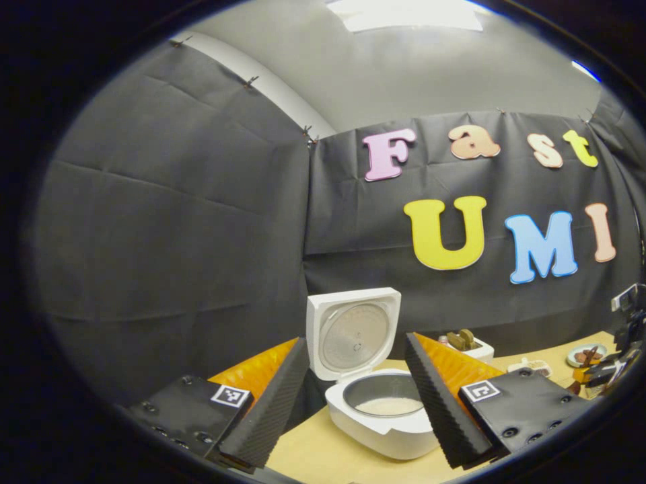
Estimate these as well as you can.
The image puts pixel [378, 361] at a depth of 0.481 m.
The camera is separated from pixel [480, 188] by 0.715 m.
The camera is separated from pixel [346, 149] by 1.121 m.
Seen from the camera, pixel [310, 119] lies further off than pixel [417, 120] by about 1.274 m.
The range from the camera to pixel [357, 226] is 0.965 m.
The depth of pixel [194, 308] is 0.555 m.
